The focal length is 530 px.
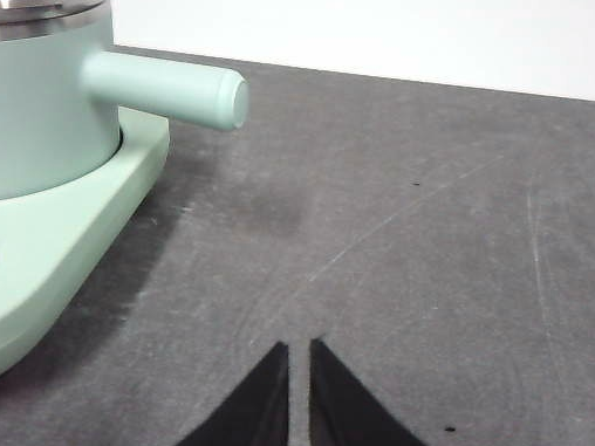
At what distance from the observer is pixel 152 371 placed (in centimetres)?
26.2

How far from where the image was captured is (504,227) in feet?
1.34

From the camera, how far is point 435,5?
0.66 metres

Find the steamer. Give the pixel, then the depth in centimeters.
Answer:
[8, 117], 25.8 centimeters

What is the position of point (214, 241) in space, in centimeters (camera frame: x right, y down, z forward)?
(-5.6, 1.3, 35.9)

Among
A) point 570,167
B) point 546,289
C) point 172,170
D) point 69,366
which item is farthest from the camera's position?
point 570,167

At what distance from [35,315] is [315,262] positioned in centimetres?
17.5

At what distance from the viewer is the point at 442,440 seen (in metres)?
0.24

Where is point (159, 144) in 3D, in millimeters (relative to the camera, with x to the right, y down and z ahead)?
(-93, -53, 356)

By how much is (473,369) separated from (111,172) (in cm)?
23.2

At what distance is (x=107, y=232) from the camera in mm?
288

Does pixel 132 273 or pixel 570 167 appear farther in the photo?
pixel 570 167

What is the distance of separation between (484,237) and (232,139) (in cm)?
24.2

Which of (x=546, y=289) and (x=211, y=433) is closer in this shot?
(x=211, y=433)

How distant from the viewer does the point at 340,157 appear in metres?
0.49

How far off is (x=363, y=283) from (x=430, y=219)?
10.5 cm

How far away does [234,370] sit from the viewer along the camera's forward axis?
267 millimetres

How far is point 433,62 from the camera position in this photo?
2.286ft
